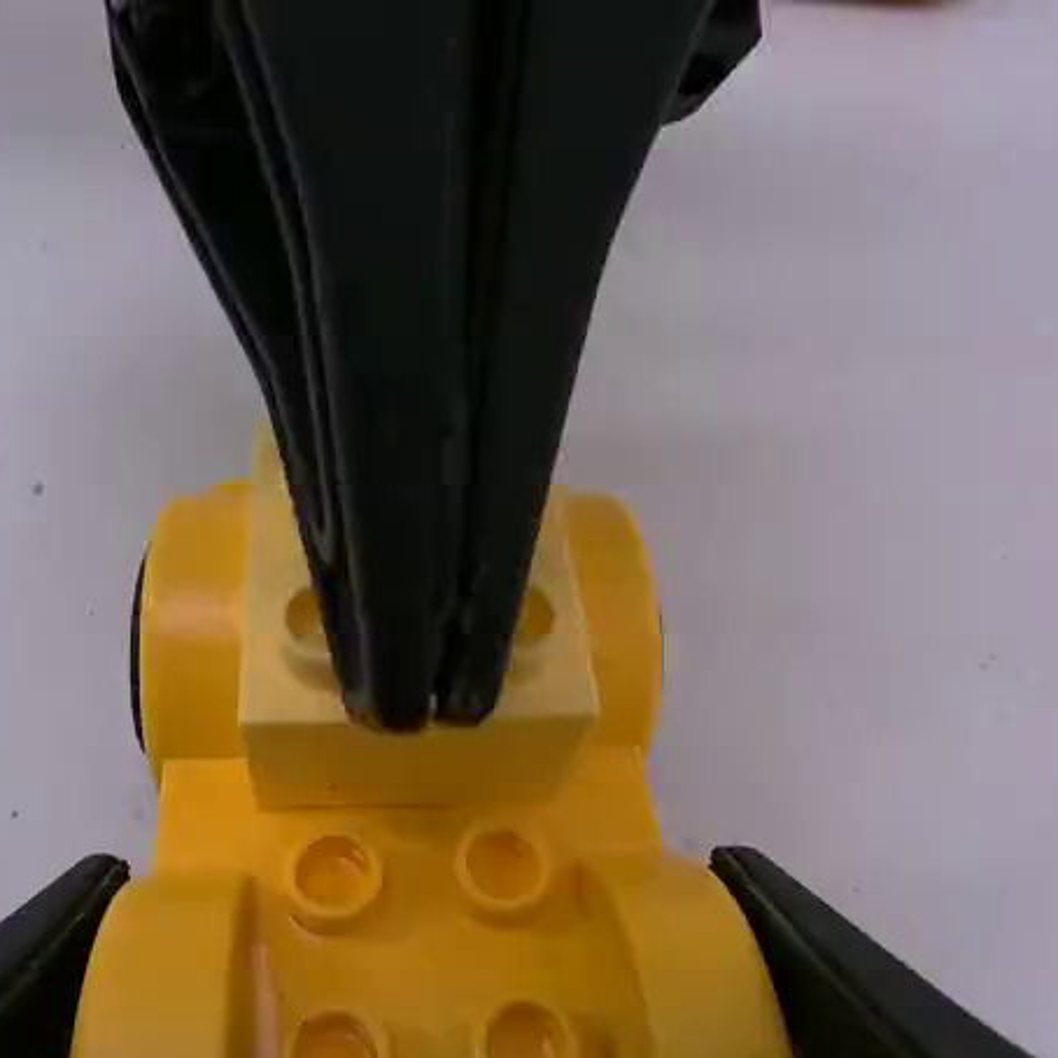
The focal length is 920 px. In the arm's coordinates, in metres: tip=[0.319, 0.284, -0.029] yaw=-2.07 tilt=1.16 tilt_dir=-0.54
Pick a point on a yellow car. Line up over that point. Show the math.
Yellow car: pixel (420, 877)
Where the gripper would land: (428, 905)
Offset right in the image ≈ -0.001 m
Offset up in the image ≈ 0.000 m
Image right, in the arm's axes = (cos(yaw), sin(yaw)) = (cos(-2.07), sin(-2.07)) = (-0.479, -0.878)
Image up, in the arm's axes = (-sin(yaw), cos(yaw)) = (0.878, -0.479)
Move = offset right · image right + offset up · image up = -0.001 · (-0.479, -0.878) + 0.000 · (0.878, -0.479) = (0.000, 0.001) m
New position = tip + move = (0.319, 0.284) + (0.000, 0.001) = (0.319, 0.285) m
Length of the move = √(0.000² + 0.001²) = 0.001 m
Already lined up (within 0.02 m)? 0.001 < 0.02, so yes
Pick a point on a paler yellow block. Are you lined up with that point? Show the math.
Paler yellow block: pixel (420, 760)
Where the gripper would land: (428, 905)
Offset right in the image ≈ -0.002 m
Offset up in the image ≈ 0.007 m
Image right, in the arm's axes = (cos(yaw), sin(yaw)) = (cos(-2.07), sin(-2.07)) = (-0.479, -0.878)
Image up, in the arm's axes = (-sin(yaw), cos(yaw)) = (0.878, -0.479)
Move = offset right · image right + offset up · image up = -0.002 · (-0.479, -0.878) + 0.007 · (0.878, -0.479) = (0.007, -0.002) m
New position = tip + move = (0.319, 0.284) + (0.007, -0.002) = (0.326, 0.282) m
Length of the move = √(0.007² + (-0.002)²) = 0.007 m
Lined up (within 0.02 m)? 0.007 < 0.02, so yes
